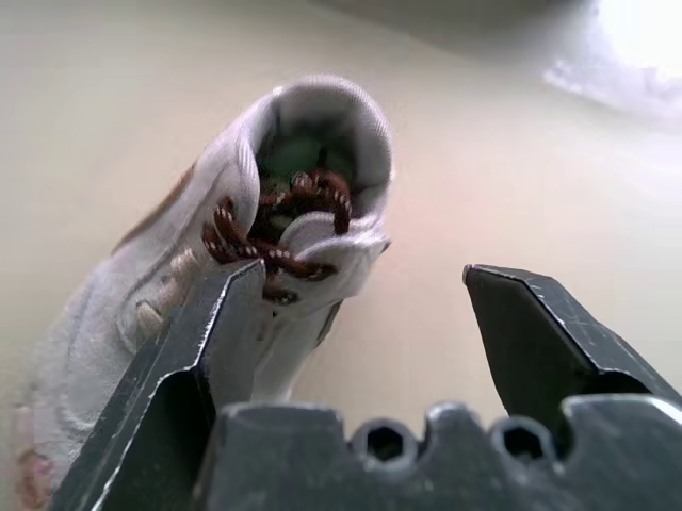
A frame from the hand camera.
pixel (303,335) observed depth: 14.7 cm.
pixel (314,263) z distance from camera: 12.0 cm.
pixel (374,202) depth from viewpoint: 13.9 cm.
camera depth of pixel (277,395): 15.6 cm.
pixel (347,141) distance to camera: 13.7 cm.
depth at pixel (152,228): 14.3 cm.
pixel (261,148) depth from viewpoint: 13.7 cm.
